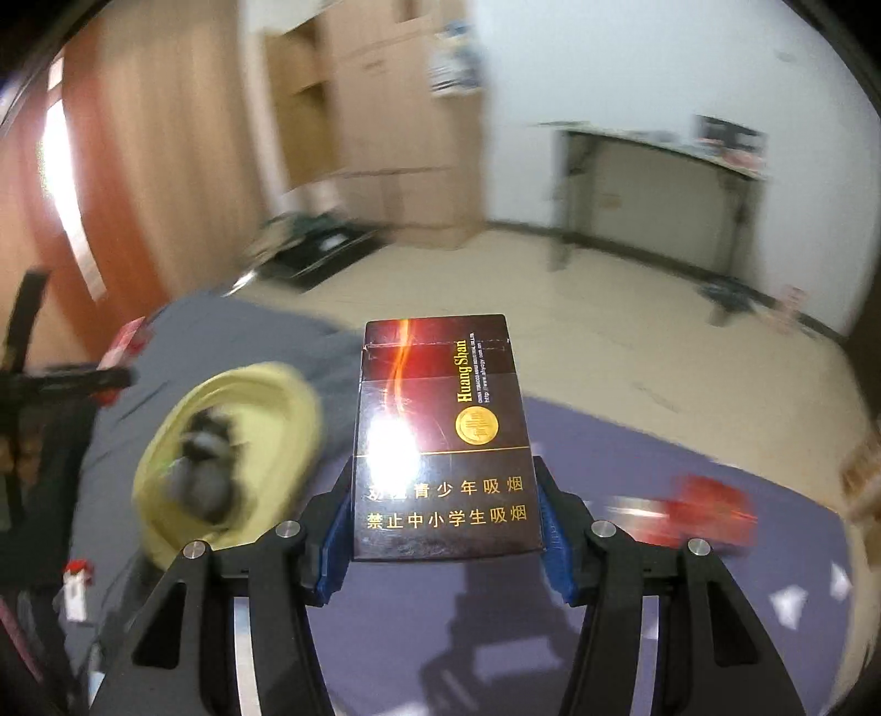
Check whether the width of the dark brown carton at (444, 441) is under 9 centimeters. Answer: Yes.
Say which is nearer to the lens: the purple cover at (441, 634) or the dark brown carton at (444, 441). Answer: The dark brown carton.
